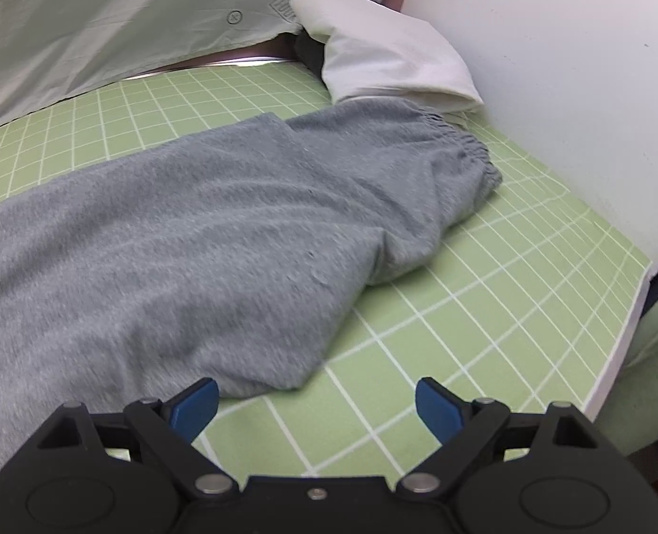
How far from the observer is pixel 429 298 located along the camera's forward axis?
245 millimetres

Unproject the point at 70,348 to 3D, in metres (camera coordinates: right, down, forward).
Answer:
(-0.131, 0.039, 0.140)

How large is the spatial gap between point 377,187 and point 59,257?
255 mm

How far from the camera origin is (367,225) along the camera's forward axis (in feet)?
0.886

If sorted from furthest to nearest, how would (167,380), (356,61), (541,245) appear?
(356,61) > (541,245) > (167,380)

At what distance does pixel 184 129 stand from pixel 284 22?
0.357 m

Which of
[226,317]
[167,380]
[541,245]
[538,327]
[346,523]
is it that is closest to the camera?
[346,523]

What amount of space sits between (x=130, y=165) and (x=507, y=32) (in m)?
0.615

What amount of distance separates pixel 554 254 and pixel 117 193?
16.75 inches

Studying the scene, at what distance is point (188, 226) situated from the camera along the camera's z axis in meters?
0.232

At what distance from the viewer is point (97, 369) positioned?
14.0 cm

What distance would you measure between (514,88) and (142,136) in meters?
0.579

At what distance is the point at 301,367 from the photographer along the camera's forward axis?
0.593 feet

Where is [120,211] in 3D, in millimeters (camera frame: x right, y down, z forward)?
(-151, -43, 223)

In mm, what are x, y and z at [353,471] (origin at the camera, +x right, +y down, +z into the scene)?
(13, 101, 154)

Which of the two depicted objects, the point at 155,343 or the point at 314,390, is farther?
the point at 314,390

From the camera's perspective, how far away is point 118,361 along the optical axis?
143 millimetres

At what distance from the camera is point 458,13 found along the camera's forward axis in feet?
1.693

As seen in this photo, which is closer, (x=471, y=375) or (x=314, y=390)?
(x=314, y=390)

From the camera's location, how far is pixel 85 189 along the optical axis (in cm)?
21.8

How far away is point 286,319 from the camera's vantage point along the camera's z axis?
0.602ft

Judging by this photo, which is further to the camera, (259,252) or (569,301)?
(569,301)

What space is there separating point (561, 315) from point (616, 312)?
0.118 meters
